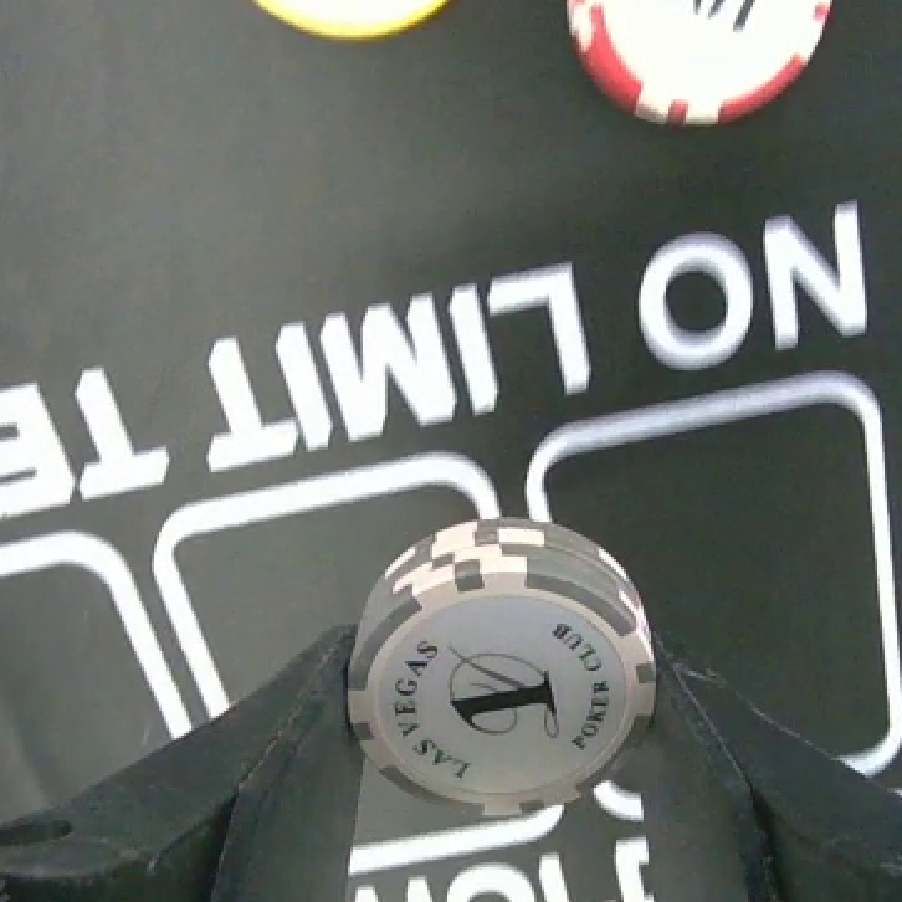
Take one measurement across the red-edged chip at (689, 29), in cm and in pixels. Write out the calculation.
Physical span ≈ 4.1 cm
Endpoints: (572, 29), (821, 29)
Apparent span = 821 − 572 = 249 px
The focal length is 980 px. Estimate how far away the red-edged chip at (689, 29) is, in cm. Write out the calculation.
Depth = focal length × physical span ÷ apparent span = 980 × 4.1 ÷ 249 = 16.1 cm
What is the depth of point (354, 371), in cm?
18.9
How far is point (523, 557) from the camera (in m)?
0.128
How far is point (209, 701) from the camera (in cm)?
21.6
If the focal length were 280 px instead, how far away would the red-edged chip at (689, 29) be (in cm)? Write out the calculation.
Depth = focal length × physical span ÷ apparent span = 280 × 4.1 ÷ 249 = 4.6 cm
